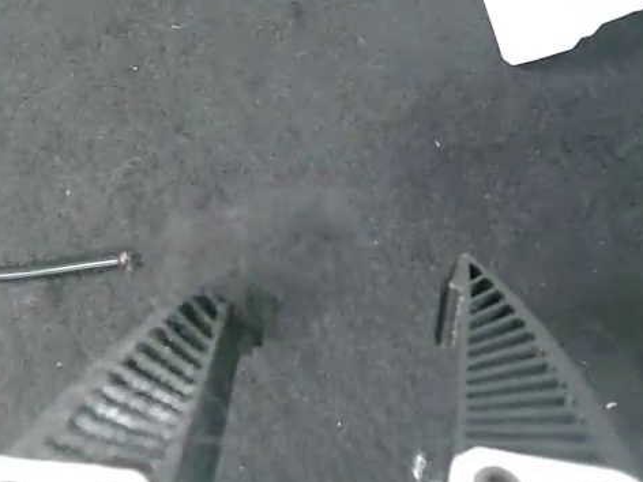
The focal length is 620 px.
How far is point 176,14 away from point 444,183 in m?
0.109

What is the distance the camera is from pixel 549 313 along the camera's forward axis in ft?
0.546

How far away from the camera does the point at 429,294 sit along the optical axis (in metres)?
0.175

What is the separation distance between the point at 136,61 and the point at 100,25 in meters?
0.021

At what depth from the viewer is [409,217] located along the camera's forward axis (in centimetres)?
17.9

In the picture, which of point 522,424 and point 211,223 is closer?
point 522,424

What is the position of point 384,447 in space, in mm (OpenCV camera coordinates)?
(17, 56, 175)

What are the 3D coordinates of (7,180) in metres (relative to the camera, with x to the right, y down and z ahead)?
(-0.111, -0.021, 0.217)

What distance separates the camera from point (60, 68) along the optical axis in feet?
0.707

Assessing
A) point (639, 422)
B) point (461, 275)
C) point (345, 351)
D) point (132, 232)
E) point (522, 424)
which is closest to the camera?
point (522, 424)

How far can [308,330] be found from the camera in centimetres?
18.4

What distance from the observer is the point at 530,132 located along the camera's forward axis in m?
0.173

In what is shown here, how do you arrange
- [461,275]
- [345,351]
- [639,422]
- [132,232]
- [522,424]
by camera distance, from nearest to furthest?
[522,424] → [461,275] → [639,422] → [345,351] → [132,232]

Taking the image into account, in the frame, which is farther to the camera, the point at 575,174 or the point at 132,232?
the point at 132,232

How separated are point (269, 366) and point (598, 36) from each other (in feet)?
0.435

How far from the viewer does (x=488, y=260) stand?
0.172 meters

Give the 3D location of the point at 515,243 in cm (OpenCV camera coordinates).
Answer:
(5.3, 0.0, 17.1)

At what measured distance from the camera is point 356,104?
187 mm

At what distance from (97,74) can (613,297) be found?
0.176m

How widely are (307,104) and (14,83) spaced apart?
0.368 feet

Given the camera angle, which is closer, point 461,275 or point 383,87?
point 461,275

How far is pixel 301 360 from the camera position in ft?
0.601

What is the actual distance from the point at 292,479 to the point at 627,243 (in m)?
0.112
